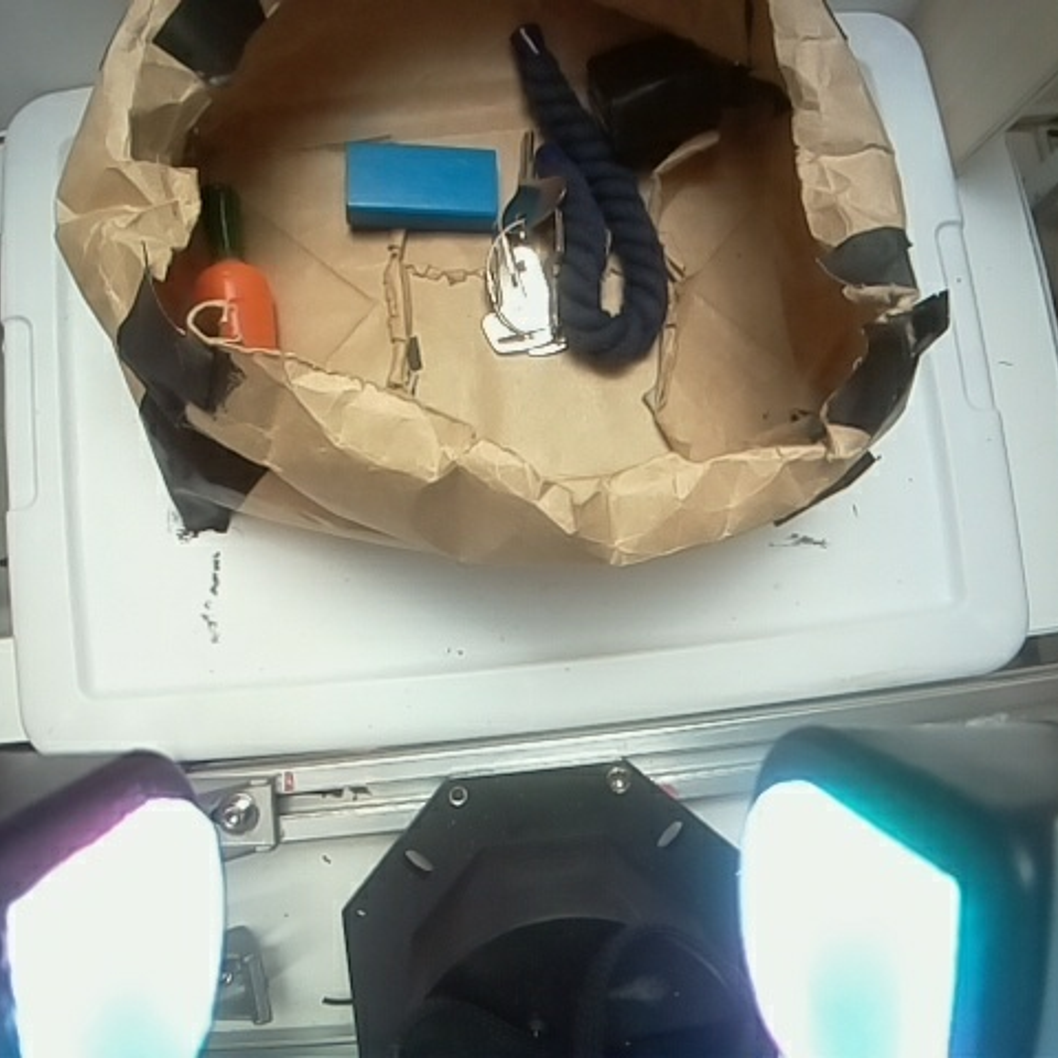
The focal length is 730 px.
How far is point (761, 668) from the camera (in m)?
0.293
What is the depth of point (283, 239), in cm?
30.5
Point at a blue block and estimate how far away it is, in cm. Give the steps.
Pixel: (400, 186)
Edges: (347, 185), (499, 190)
Apparent size = sqrt((499 - 347)**2 + (190 - 185)**2) = 152 px
True size ~ 6.2 cm
Depth = focal length * true size / apparent size = 730 * 6.2 / 152 = 29.8 cm
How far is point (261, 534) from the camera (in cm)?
29.8
